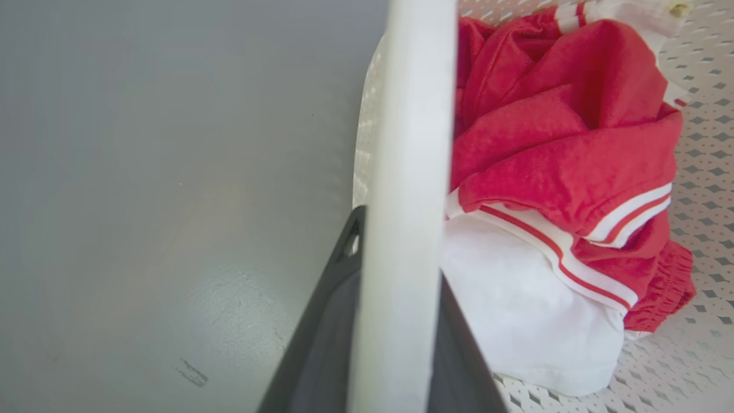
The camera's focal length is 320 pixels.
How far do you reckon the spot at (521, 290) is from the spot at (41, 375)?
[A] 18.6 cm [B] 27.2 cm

B

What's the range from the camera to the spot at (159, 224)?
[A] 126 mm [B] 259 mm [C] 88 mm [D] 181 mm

D

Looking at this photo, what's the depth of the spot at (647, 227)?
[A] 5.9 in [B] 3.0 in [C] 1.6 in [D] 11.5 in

A

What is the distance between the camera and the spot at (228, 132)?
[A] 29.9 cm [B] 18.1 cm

B

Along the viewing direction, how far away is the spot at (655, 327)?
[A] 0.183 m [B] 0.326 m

A

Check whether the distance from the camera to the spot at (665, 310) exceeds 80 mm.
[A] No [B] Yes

B

